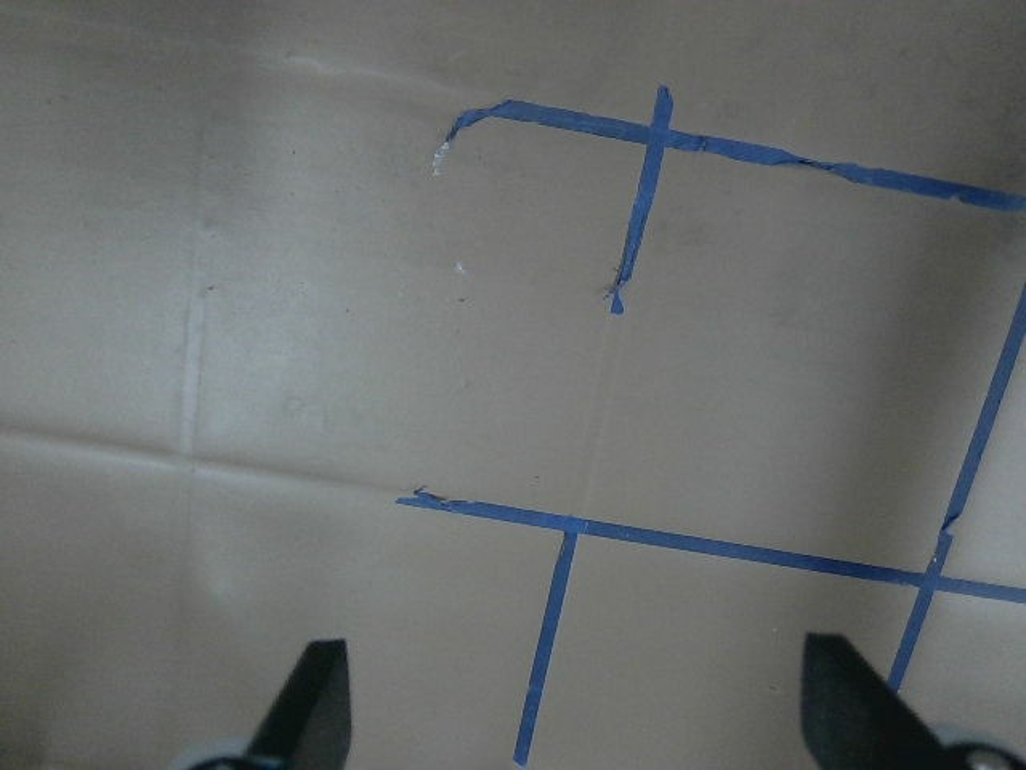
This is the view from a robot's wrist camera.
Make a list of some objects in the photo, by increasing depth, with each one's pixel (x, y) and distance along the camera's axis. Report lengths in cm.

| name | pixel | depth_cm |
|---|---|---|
| blue tape strip | [523, 111] | 41.3 |
| blue tape strip | [658, 133] | 41.6 |
| blue tape strip | [981, 429] | 46.2 |
| blue tape strip | [561, 570] | 48.3 |
| blue tape strip | [930, 581] | 48.7 |
| blue tape strip | [967, 587] | 48.9 |

